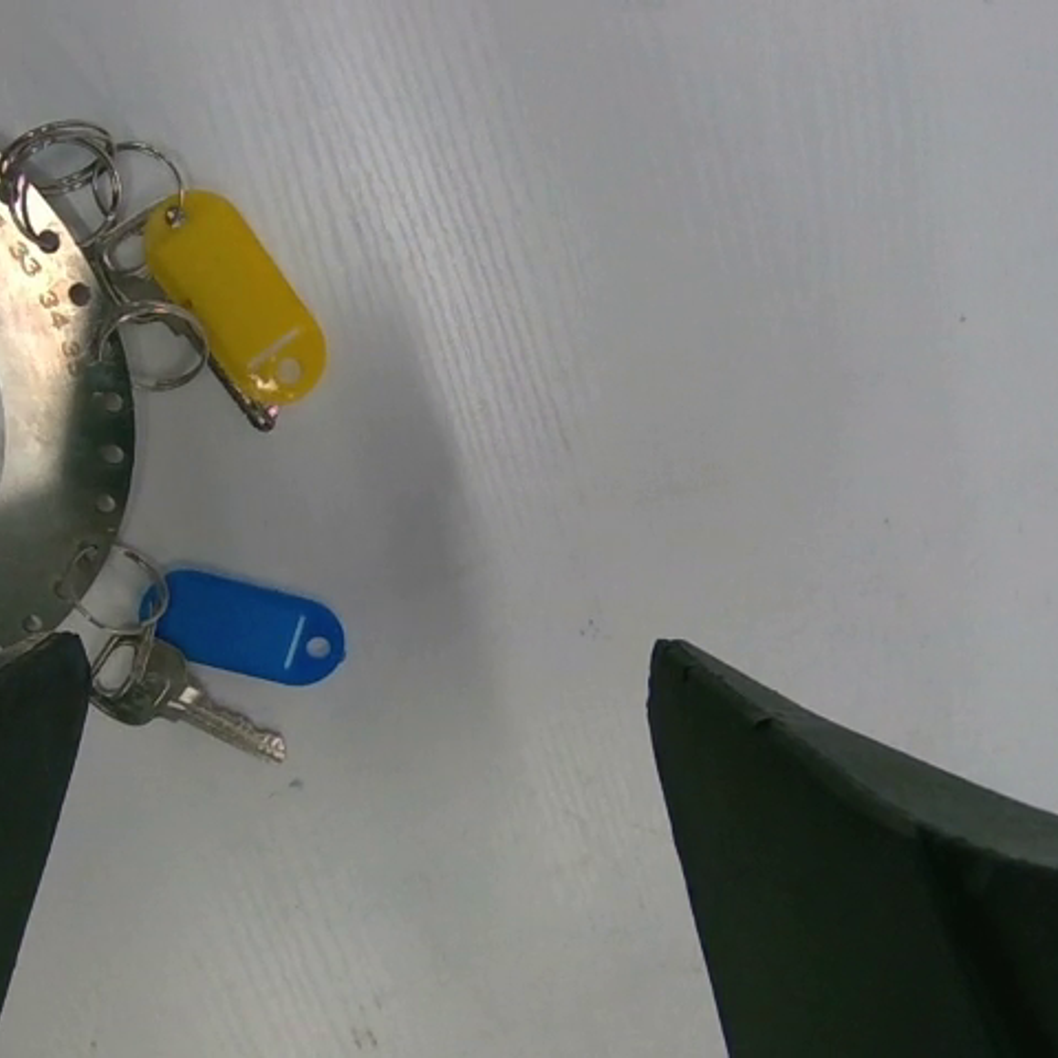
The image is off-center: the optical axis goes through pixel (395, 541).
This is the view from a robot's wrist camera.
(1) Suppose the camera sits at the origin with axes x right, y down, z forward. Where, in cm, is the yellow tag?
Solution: [-3.9, -5.8, 19.9]
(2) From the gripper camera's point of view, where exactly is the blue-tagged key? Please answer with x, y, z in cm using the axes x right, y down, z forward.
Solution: [-3.5, 2.1, 22.7]
